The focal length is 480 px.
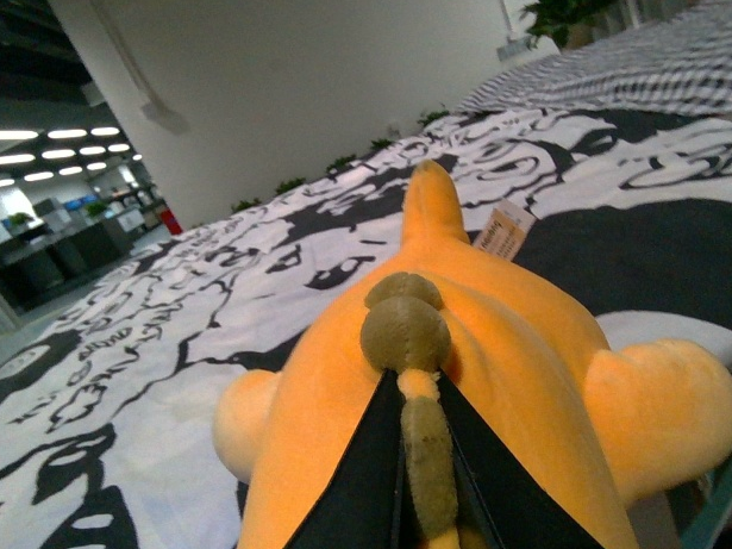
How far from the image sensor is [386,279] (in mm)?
119

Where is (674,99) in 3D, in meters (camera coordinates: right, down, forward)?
(0.353, -0.200, 0.533)

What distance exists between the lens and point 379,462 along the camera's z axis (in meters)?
0.070

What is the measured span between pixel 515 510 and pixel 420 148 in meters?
1.138

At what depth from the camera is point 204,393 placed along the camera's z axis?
39.0 centimetres

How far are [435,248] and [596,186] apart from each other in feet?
0.947

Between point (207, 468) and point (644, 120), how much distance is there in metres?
0.566

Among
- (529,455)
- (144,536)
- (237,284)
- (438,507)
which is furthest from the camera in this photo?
(237,284)

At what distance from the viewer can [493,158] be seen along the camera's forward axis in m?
0.688

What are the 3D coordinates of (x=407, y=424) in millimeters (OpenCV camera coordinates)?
(7, 25, 78)

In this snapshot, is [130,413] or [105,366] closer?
[130,413]

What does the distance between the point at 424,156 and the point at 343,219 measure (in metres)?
0.360

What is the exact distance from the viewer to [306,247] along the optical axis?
0.676 m

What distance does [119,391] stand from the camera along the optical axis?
0.481m

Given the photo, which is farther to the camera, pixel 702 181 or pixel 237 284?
pixel 237 284

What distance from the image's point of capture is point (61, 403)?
51.2 cm

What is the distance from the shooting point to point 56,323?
1.026 m
